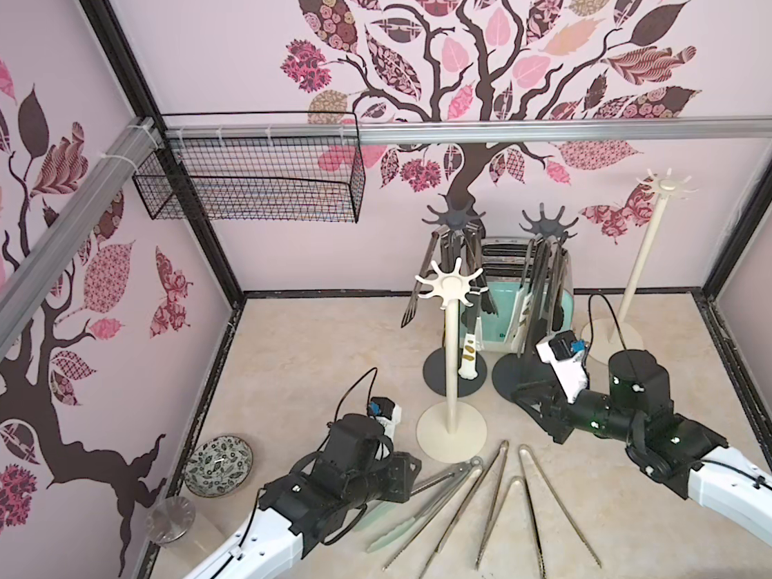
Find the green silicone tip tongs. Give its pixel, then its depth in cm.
(384, 525), 87.5 cm
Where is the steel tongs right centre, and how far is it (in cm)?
(523, 451), 96.5 cm
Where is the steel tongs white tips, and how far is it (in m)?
(518, 328), 0.865 m
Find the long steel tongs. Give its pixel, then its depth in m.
(476, 469), 0.938 m
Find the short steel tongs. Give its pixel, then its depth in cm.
(517, 480), 92.3 cm
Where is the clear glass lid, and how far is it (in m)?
(169, 519), 0.731 m
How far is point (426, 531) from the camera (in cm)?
87.4
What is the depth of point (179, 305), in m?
1.032
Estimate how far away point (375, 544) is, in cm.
82.9
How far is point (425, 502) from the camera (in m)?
0.890
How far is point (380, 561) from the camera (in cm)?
84.0
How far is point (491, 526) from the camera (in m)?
0.868
